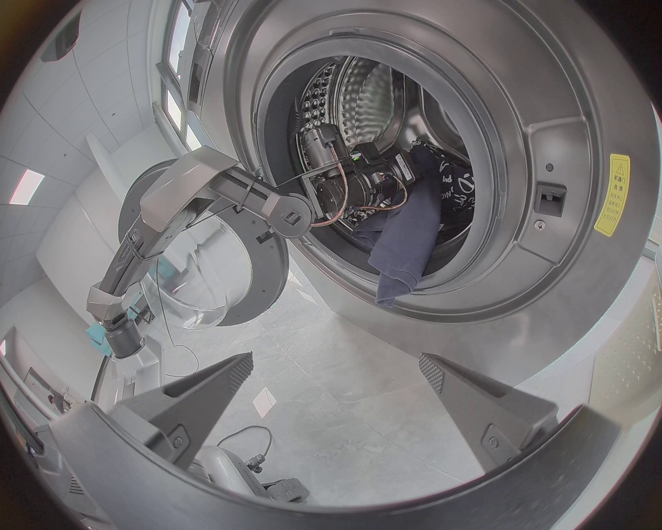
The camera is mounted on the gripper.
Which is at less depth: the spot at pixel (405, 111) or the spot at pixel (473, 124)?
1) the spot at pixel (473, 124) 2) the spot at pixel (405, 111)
1) the spot at pixel (473, 124)

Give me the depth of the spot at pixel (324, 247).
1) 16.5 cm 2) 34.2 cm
2) 34.2 cm

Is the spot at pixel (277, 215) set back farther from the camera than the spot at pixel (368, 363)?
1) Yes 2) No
2) No

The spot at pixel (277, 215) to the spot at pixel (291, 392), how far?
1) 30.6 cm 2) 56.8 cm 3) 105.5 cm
2) 56.8 cm

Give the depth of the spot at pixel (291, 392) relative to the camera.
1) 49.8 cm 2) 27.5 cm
1) 49.8 cm

